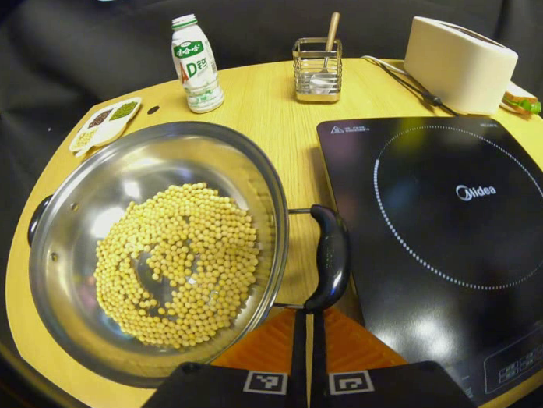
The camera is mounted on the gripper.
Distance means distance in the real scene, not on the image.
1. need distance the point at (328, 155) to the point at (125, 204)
around 23.5 centimeters
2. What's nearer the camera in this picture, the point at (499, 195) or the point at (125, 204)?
the point at (499, 195)
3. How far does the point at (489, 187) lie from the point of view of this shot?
around 16.1 centimeters
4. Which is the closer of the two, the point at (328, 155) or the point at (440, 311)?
the point at (440, 311)
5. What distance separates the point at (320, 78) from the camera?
around 34.4 centimeters
